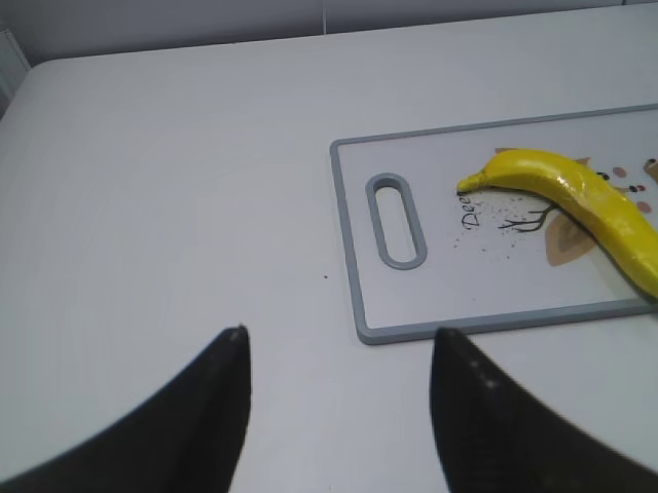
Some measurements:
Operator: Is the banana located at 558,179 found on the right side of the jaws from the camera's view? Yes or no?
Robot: Yes
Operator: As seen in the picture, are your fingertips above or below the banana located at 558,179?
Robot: Below
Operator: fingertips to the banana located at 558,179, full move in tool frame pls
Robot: 18.4 centimetres right, then 3.4 centimetres down, then 31.0 centimetres forward
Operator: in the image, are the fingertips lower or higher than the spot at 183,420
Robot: Higher
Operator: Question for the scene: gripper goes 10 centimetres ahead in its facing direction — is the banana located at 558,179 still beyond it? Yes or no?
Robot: Yes
